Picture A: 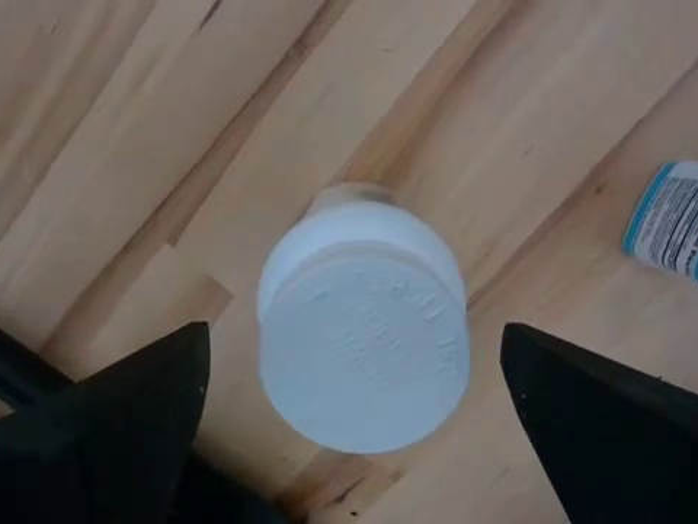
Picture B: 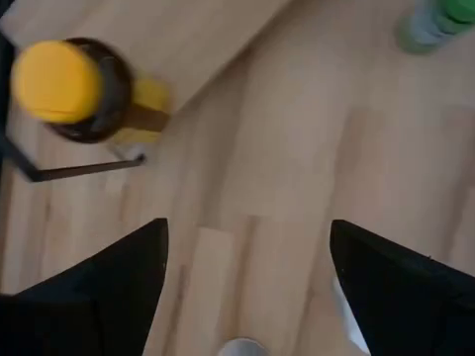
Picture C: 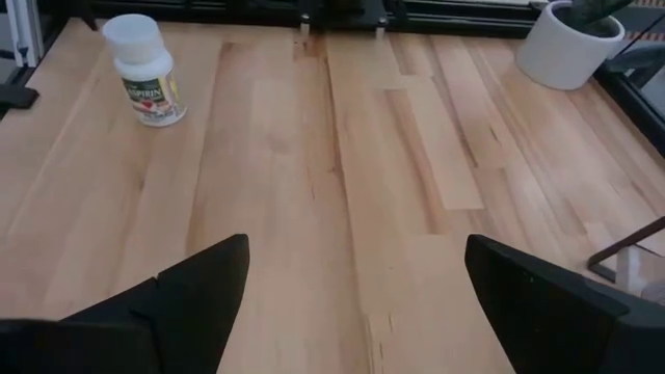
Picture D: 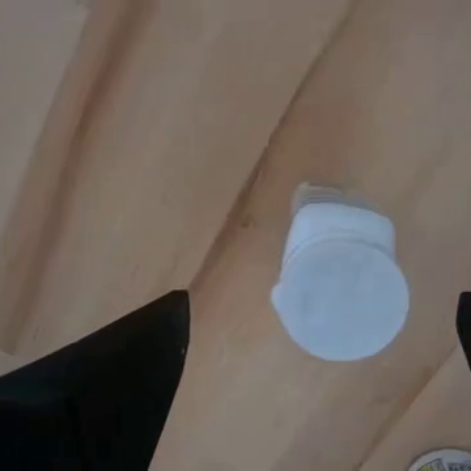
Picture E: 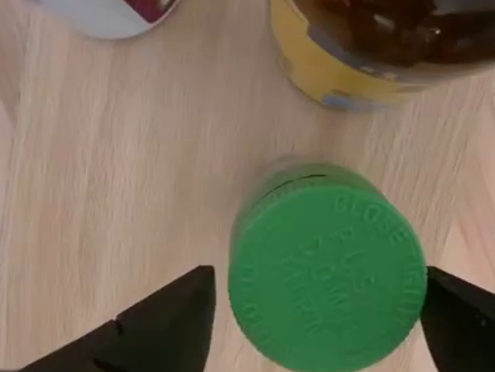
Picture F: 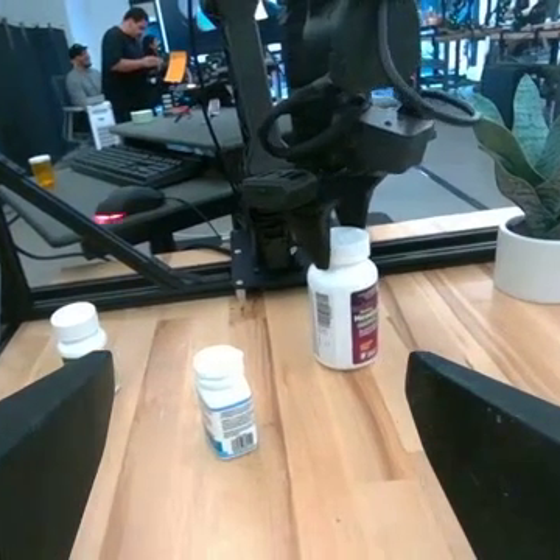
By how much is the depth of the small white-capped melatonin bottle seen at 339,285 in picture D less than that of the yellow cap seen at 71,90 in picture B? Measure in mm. 61
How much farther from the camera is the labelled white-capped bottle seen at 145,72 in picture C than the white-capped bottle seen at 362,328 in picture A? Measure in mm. 187
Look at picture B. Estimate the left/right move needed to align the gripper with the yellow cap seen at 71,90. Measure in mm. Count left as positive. 101
